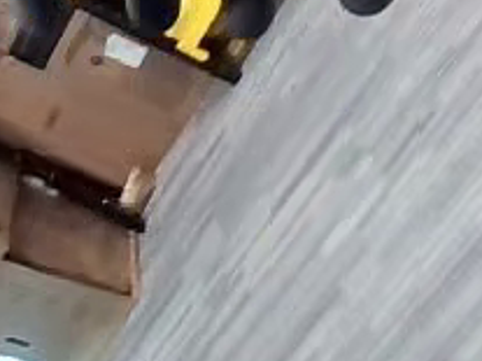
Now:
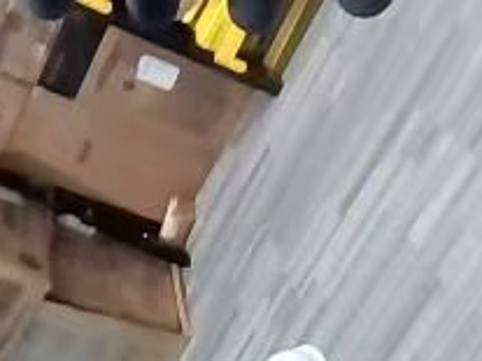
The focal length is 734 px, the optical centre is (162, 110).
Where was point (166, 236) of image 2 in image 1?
[125, 202]
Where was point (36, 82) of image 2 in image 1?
[7, 51]
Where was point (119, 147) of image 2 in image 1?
[85, 119]
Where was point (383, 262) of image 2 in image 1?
[299, 265]
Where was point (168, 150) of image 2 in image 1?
[131, 124]
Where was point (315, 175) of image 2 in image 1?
[256, 171]
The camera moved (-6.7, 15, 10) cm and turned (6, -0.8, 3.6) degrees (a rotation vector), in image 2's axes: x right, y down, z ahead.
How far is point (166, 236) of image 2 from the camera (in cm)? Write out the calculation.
In image 1: (125, 202)
Lens distortion: small
Without the rotation = (125, 202) rotated by (-6, 0.8, -3.6) degrees = (143, 283)
Parallax in y = 283 − 236 = 47 px
Pixels from centre = 283 − 110 = 173 px
Depth = (focal length × move down − pixels from centre × move ahead) ÷ parallax = (734 × 15 − 173 × 10) ÷ 47 = (11010 − 1730) ÷ 47 = 9280 ÷ 47 = 197.4 cm
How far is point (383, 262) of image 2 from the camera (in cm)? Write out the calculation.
In image 1: (299, 265)
Lens distortion: small
Without the rotation = (299, 265) rotated by (-6, 0.8, -3.6) degrees = (326, 338)
Parallax in y = 338 − 262 = 76 px
Pixels from centre = 338 − 110 = 228 px
Depth = (focal length × move down − pixels from centre × move ahead) ÷ parallax = (734 × 15 − 228 × 10) ÷ 76 = (11010 − 2280) ÷ 76 = 8730 ÷ 76 = 114.9 cm
